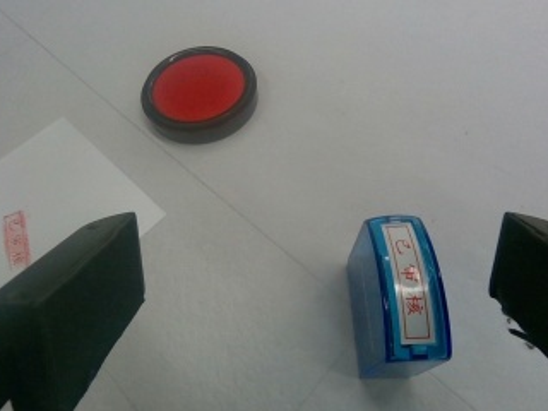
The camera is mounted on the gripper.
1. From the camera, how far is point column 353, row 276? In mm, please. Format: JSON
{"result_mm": 155}
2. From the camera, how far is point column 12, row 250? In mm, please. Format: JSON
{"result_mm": 191}
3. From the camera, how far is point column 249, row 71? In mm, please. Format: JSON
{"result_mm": 222}
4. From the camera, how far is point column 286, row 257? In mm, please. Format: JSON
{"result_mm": 177}
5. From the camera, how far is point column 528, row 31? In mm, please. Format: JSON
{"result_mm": 237}
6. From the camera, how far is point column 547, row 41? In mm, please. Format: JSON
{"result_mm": 231}
